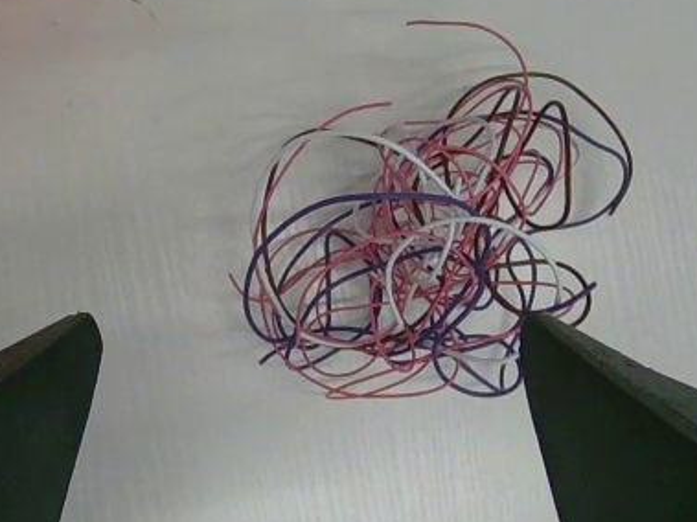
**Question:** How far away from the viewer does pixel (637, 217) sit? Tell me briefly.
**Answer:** 33.3 cm.

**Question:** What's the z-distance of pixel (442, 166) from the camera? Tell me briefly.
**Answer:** About 31.4 cm.

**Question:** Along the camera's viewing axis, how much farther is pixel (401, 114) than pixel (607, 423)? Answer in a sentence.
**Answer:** It's 20.4 cm farther away.

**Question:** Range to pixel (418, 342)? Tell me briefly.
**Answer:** 29.9 cm, roughly.

